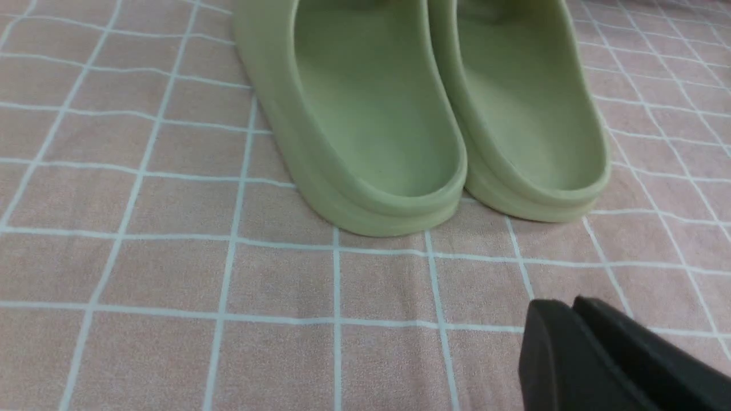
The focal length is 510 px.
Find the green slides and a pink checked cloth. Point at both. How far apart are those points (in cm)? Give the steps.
Green slides: at (400, 142), depth: about 28.7 cm
Pink checked cloth: at (172, 274), depth: about 22.8 cm
Gap in the image plane: about 12.4 cm
Depth gap = 28.7 - 22.8 = 5.9 cm
Distance = sqrt(gap in the image plane^2 + depth gap^2) = sqrt(12.4^2 + 5.9^2) = 13.7 cm
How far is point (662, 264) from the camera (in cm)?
28.8
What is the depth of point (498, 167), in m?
0.273
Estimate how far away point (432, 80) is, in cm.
29.3
